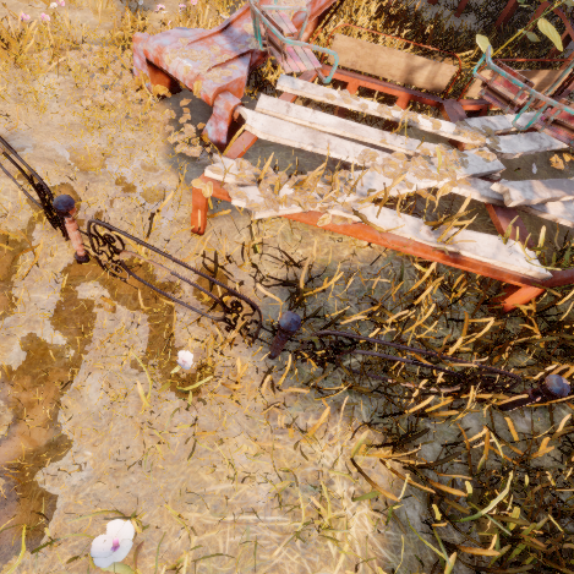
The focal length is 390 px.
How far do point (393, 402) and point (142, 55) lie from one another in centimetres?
477

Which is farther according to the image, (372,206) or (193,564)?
(372,206)

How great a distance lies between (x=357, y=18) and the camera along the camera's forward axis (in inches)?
276

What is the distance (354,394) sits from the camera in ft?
11.0

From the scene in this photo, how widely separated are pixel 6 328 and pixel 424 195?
14.9ft

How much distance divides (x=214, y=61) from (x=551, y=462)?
499 cm

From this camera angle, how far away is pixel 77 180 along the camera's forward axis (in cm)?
395

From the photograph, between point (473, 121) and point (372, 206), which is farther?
point (473, 121)

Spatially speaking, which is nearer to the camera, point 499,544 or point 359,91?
point 499,544

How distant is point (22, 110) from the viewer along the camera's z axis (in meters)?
4.26

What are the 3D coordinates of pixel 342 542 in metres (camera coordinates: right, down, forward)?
(0.34, 1.64, 2.66)

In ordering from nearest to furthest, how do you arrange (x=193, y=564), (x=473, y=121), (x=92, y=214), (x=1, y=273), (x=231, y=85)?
1. (x=193, y=564)
2. (x=1, y=273)
3. (x=92, y=214)
4. (x=231, y=85)
5. (x=473, y=121)

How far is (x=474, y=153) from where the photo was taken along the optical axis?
4.29 metres

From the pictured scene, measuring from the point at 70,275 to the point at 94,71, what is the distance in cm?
328

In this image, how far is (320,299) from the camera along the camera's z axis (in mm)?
3780

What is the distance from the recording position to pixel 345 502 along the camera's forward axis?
2807 mm

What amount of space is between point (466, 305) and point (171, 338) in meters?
2.88

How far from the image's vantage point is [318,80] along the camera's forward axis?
5.37m

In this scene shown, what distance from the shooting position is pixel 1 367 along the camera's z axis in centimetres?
279

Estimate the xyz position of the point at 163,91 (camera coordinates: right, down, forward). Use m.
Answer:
(-1.64, -2.59, 4.92)

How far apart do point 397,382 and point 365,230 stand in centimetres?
130

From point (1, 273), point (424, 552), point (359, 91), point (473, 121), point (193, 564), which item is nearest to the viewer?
point (193, 564)

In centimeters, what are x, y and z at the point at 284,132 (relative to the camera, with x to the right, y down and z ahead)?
(-4, -157, 392)
